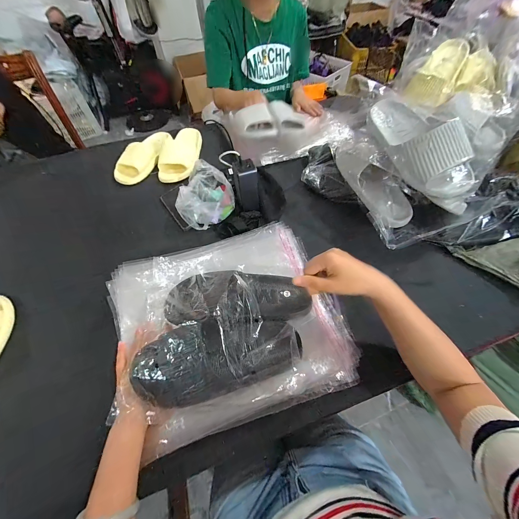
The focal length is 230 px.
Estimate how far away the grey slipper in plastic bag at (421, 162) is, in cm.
44.1
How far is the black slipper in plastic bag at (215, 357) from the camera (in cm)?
35.9
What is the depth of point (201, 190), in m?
0.548
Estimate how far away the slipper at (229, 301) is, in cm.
42.3
